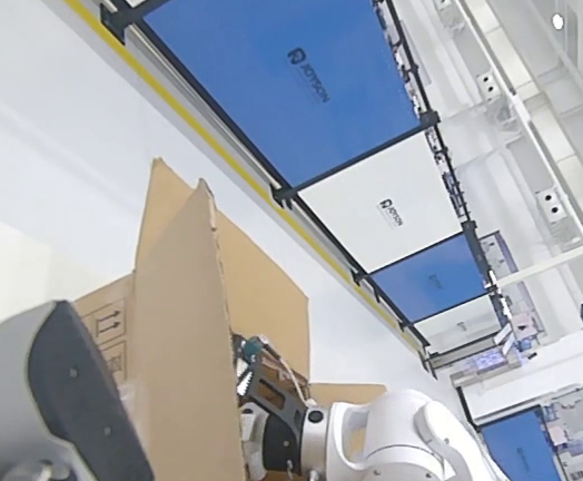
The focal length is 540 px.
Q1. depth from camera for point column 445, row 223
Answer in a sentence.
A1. Measured from the camera, point column 445, row 223 is 420.2 cm away.

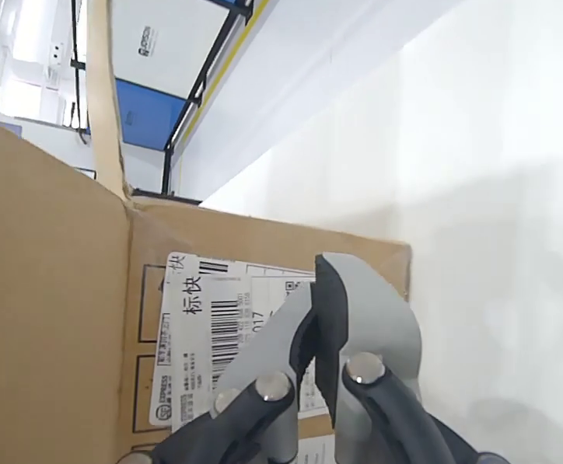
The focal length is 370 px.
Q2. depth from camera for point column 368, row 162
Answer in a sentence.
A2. Measured from the camera, point column 368, row 162 is 27.7 cm away.

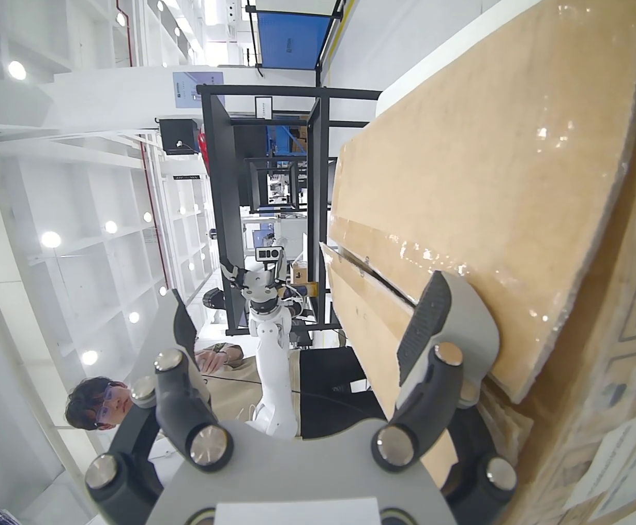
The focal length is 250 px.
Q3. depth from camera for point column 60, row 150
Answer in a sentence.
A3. Measured from the camera, point column 60, row 150 is 280.0 cm away.

